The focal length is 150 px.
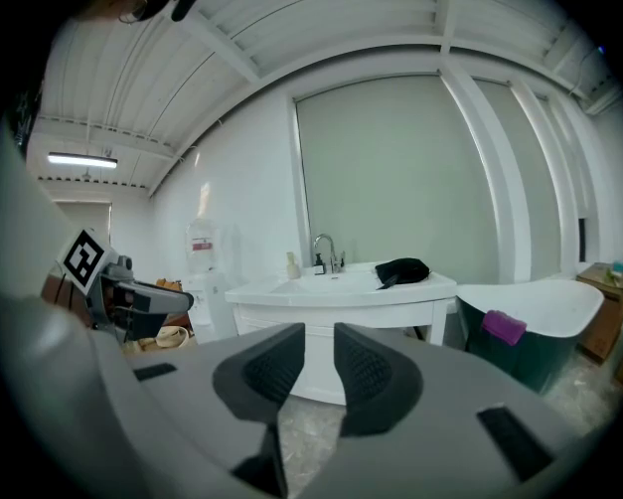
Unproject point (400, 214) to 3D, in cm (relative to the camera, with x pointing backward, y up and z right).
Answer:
(-97.6, 25.7, 64.9)

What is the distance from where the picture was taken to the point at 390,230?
101.0 centimetres

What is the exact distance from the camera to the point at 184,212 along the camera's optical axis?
187.5 centimetres

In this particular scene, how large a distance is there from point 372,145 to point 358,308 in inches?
47.79

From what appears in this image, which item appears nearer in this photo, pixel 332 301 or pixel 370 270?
pixel 332 301

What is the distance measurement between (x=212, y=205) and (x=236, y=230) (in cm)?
57.7

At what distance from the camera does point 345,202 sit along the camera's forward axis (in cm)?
112.6

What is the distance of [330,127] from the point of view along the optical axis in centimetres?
113.4

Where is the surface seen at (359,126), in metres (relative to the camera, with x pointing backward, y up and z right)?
(-1.040, 1.056, 0.404)

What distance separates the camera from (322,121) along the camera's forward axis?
1.158m

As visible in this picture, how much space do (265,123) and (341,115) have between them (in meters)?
0.735

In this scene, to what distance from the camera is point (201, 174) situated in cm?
165.8

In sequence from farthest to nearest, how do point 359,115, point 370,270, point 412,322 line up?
point 359,115
point 370,270
point 412,322

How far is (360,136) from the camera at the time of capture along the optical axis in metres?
1.045

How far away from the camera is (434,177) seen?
33.78 inches

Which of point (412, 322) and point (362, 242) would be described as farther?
point (362, 242)

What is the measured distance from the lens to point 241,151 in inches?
52.09

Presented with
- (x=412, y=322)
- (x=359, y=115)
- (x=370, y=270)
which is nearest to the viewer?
(x=412, y=322)

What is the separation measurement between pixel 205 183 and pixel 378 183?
199.4 centimetres

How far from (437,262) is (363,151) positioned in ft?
3.384

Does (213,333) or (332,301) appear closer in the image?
(332,301)

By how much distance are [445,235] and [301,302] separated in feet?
3.570

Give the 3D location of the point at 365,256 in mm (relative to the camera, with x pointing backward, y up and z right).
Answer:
(-1087, -56, 403)
